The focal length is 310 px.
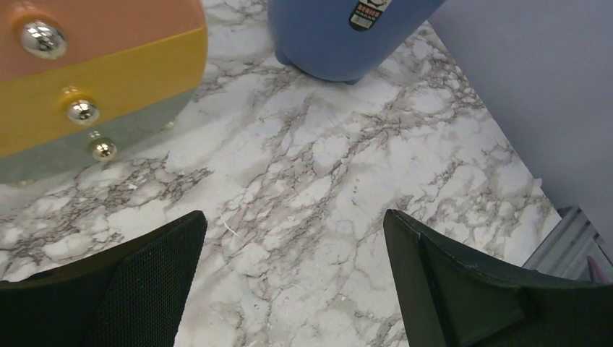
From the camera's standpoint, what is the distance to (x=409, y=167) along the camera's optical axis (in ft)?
1.70

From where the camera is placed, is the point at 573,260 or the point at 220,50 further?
the point at 573,260

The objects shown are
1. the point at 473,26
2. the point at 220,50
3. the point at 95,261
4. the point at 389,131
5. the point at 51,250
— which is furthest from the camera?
the point at 473,26

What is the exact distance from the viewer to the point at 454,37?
0.67 m

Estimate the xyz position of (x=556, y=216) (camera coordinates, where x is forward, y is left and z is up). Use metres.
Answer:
(0.617, -0.493, -0.078)

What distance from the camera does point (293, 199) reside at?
0.42 metres

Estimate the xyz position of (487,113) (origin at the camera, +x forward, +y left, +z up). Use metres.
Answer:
(0.639, -0.366, 0.131)

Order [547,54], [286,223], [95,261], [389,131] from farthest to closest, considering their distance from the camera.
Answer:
1. [547,54]
2. [389,131]
3. [286,223]
4. [95,261]

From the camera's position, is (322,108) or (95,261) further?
(322,108)

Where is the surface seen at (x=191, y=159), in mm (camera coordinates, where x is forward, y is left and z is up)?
(392, 147, 23)

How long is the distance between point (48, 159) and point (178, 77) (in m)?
0.14

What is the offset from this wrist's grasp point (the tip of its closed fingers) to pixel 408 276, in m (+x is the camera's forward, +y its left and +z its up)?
(-0.032, -0.044, -0.019)

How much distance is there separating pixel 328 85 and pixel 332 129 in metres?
0.08

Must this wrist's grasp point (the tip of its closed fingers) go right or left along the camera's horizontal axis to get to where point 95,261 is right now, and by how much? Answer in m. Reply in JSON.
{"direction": "left", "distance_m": 0.052}

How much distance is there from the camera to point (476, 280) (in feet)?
0.23

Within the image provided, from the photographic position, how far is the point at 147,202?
35.7cm

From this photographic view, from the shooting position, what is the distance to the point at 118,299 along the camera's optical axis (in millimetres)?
80

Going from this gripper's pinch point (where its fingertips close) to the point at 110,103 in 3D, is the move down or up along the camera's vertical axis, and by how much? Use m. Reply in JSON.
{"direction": "up", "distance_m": 0.081}

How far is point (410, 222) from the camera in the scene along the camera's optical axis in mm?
124

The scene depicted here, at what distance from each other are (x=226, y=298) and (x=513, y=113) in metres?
0.66

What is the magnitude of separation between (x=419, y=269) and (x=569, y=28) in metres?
0.65

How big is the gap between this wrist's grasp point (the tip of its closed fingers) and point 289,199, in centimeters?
27.4

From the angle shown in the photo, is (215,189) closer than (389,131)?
Yes

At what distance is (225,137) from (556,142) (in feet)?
2.08

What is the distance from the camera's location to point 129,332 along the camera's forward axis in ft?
0.28

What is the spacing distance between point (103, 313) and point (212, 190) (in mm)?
323

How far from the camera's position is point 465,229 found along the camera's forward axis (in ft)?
1.70
